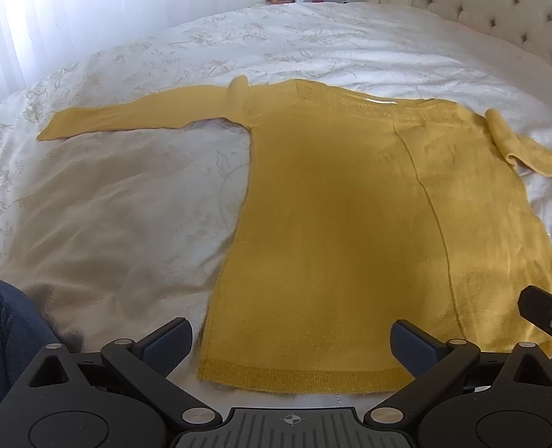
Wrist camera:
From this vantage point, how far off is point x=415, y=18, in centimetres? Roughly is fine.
92 centimetres

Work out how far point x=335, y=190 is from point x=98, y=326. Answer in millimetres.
264 millimetres

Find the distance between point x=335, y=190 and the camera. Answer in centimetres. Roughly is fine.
33 centimetres

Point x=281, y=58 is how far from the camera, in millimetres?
581 millimetres

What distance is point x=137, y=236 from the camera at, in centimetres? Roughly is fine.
29 centimetres

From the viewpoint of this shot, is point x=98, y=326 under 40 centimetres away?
yes

